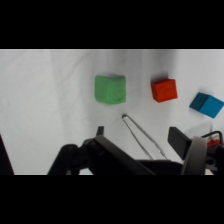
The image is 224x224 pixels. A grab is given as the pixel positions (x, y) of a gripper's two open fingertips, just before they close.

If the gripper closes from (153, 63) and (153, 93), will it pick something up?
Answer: No

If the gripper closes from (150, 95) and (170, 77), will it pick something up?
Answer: Yes

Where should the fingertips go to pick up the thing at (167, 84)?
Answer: [[154, 102], [171, 77]]

